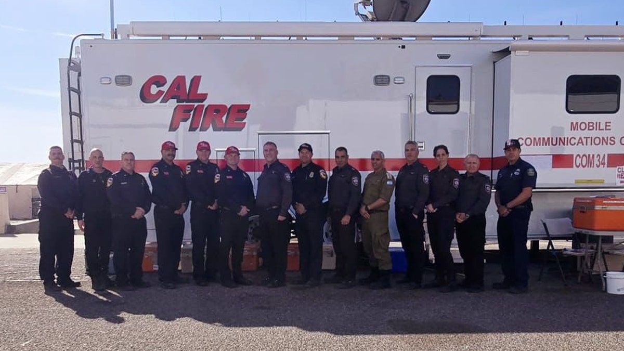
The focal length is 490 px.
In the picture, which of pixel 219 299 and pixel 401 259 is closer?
pixel 219 299

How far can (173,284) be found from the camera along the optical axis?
6.23m

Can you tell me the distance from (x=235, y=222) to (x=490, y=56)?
408cm

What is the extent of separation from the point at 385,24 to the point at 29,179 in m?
14.5

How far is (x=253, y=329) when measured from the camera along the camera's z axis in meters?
4.83

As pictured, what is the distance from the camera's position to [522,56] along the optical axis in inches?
255

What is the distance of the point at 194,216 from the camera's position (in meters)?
6.23

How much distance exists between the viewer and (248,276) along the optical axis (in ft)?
22.4

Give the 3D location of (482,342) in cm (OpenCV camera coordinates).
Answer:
(154, 151, 446)

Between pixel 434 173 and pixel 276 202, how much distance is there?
1.97 meters

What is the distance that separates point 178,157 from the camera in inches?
265

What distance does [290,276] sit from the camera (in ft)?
22.3

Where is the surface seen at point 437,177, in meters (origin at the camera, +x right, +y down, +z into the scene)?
(1.52, 0.02, 6.00)

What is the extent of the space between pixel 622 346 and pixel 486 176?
230cm

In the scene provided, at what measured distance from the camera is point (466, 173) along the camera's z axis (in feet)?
19.8

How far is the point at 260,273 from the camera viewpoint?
6988mm

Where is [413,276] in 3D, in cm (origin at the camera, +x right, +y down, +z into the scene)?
(128, 127, 621)

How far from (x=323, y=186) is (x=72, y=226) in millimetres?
3268

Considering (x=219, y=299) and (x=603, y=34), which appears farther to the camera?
(x=603, y=34)

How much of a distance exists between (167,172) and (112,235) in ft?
3.53
